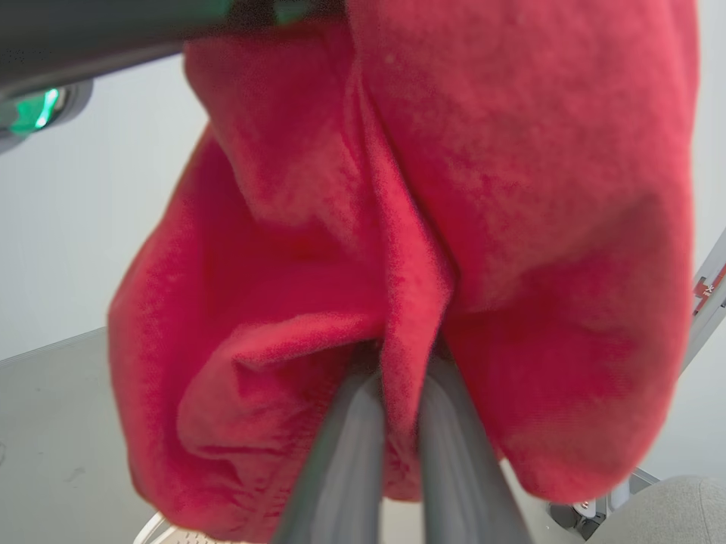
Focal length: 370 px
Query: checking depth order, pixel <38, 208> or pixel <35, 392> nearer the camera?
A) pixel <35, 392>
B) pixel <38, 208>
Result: B
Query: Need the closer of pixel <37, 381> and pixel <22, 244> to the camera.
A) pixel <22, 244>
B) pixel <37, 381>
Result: A
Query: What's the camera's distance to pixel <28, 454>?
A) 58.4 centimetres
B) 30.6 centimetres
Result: A
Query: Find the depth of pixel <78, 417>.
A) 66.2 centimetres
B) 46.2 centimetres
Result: A
